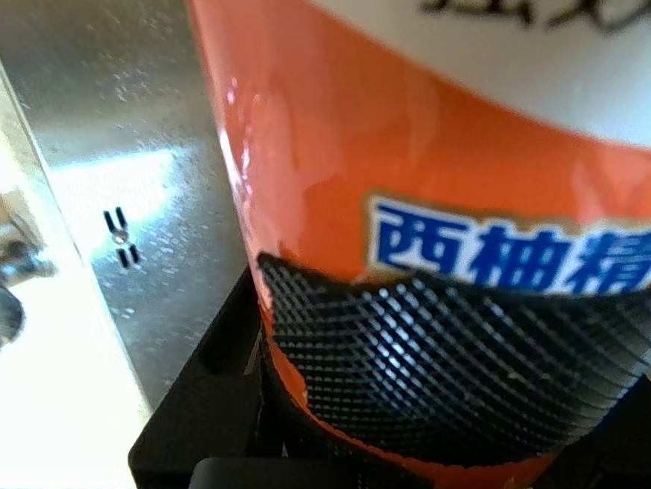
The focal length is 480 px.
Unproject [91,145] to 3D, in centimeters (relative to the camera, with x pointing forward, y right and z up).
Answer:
(33.9, -15.8, 6.7)

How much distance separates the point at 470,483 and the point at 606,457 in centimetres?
2.1

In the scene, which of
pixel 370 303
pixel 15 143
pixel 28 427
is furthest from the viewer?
pixel 28 427

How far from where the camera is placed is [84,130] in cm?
33.3

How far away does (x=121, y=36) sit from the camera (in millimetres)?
331

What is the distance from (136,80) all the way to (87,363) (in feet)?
0.71

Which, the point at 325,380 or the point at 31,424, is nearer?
the point at 325,380

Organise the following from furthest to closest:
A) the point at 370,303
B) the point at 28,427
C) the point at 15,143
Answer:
the point at 28,427
the point at 15,143
the point at 370,303

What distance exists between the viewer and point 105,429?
0.41 meters

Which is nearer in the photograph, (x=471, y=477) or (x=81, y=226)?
(x=471, y=477)

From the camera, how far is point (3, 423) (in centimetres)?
42.9

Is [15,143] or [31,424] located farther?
[31,424]

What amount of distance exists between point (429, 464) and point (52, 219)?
340mm

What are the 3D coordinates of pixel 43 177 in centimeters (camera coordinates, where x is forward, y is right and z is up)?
(32.8, -18.5, 4.4)

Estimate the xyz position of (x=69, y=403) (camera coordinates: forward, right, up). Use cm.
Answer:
(46.3, -24.0, -15.0)

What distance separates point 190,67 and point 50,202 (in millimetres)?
138

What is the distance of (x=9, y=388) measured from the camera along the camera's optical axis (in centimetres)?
42.6

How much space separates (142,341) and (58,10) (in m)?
0.24

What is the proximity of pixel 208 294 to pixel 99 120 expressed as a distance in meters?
0.17

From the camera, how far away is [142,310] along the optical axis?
399 millimetres

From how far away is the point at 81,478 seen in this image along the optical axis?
1.616 ft

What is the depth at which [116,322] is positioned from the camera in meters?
0.39

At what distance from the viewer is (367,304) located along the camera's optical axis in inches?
2.21
